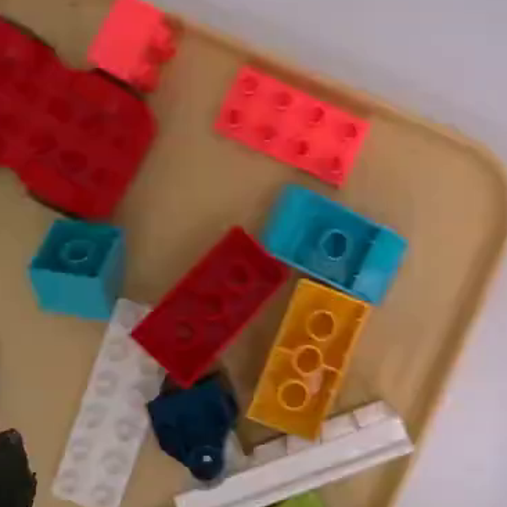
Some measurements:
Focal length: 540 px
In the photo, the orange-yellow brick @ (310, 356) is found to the right of the gripper.
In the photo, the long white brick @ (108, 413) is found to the left of the gripper.
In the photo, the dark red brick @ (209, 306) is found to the left of the gripper.
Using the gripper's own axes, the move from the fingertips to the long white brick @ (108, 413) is 77 millimeters to the left, 98 millimeters down and 121 millimeters forward.
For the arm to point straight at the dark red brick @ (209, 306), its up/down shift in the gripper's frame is 44 millimeters down.
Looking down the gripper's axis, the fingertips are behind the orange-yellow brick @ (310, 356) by 122 millimeters.
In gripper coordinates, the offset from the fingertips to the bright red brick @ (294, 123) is 8 millimeters to the right, 21 millimeters up and 177 millimeters forward.
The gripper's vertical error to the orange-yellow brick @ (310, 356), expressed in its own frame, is 67 millimeters down.
